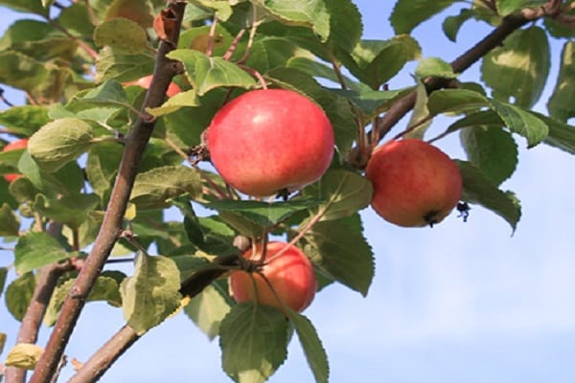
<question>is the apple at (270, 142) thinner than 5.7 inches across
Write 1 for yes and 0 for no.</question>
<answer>1</answer>
